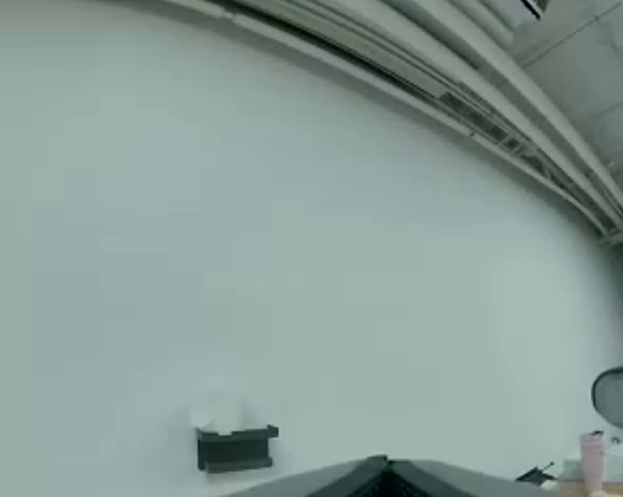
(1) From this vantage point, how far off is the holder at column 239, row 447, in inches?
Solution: Roughly 26.0 in.
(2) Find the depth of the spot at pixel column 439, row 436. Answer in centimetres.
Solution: It's roughly 89.7 cm from the lens.
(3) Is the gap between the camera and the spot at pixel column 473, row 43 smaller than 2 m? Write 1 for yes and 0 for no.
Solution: 1
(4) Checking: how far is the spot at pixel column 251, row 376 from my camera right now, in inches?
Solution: Approximately 30.2 in.
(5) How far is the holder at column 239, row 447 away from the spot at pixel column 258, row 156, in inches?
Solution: They're about 33.3 in apart.
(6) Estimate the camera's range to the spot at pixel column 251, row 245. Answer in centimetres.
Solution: Close to 91.7 cm.
